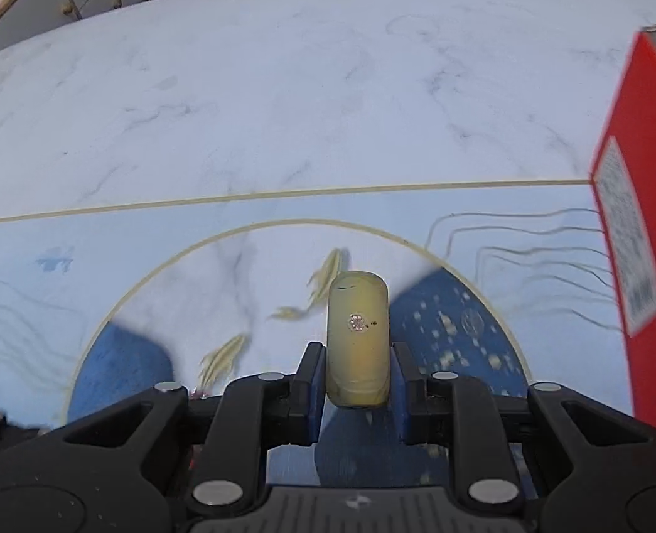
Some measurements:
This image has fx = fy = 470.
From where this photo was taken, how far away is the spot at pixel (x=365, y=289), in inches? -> 6.0
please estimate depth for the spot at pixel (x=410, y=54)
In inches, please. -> 13.0
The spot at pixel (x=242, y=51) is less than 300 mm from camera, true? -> No
